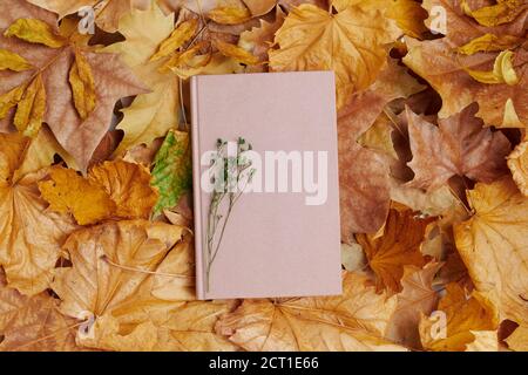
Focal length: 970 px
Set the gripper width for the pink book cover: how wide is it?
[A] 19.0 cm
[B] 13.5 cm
B
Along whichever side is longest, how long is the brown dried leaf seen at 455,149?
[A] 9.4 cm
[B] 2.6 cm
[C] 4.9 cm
A
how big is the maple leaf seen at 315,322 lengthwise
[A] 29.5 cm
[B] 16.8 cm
B
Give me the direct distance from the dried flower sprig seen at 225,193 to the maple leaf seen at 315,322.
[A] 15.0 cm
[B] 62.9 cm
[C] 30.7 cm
A
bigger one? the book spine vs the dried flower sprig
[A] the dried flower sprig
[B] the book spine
B
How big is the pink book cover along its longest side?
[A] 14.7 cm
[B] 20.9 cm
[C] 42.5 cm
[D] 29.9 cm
B
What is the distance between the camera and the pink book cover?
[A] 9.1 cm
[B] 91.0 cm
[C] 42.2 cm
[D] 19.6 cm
B
